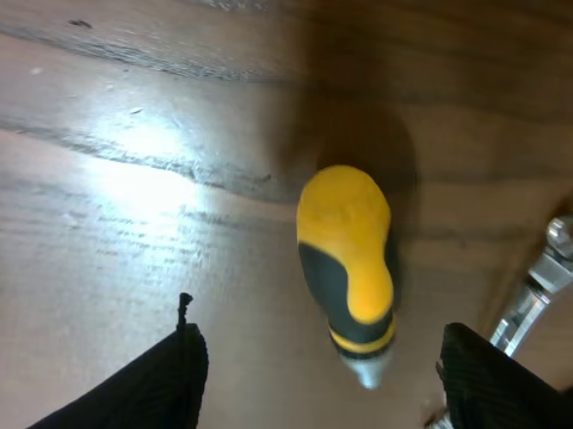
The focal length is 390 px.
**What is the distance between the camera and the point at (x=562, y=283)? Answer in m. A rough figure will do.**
0.12 meters

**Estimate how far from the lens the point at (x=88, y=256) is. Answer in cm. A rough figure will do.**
14 centimeters

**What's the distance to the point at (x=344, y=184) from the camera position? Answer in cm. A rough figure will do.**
10 centimeters

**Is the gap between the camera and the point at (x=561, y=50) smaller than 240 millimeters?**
yes

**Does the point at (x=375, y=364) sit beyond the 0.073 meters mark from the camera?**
yes

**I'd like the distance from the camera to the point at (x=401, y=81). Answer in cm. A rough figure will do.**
10 centimeters

